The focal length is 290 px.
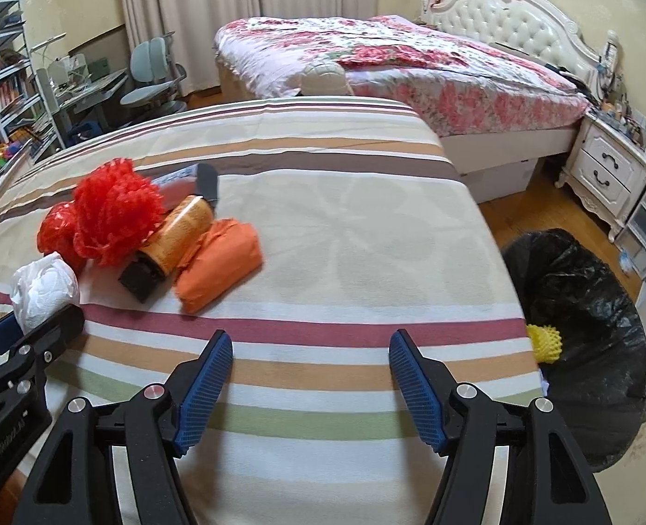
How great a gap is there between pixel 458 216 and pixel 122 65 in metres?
3.008

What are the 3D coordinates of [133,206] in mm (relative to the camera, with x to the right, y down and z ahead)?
(-93, -28, 118)

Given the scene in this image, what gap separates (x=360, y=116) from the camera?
28.4 cm

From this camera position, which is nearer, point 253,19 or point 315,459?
point 315,459

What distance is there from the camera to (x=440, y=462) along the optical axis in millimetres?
88

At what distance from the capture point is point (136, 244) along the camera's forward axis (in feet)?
0.423

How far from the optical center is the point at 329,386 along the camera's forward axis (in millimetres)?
111

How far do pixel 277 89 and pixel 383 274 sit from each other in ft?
1.760

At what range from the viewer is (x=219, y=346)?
10.2 cm

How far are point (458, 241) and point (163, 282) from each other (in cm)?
17.7

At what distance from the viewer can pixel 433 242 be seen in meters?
0.164

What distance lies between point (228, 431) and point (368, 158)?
211 millimetres

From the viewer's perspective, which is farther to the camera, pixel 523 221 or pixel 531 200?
pixel 531 200

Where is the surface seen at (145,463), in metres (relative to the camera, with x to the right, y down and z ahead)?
(-0.040, 0.046, 0.044)

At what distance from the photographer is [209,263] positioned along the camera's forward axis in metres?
0.133

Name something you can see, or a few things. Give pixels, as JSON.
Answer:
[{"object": "black-lined trash bin", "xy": [590, 335]}, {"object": "yellow foam net", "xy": [543, 342]}]

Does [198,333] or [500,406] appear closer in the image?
[500,406]

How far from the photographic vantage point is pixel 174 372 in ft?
0.267
